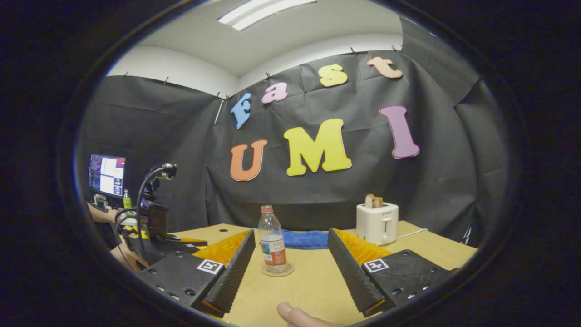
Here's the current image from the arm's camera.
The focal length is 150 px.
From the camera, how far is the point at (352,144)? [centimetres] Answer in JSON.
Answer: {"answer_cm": 67.6}
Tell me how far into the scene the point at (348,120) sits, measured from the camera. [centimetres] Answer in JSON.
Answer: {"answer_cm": 68.5}
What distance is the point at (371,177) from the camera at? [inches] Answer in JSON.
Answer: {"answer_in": 24.5}
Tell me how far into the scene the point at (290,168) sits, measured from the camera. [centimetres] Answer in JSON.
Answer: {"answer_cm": 82.2}
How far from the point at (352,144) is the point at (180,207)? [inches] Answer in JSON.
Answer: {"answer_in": 49.2}
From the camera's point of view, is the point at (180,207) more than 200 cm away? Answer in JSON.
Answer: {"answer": false}
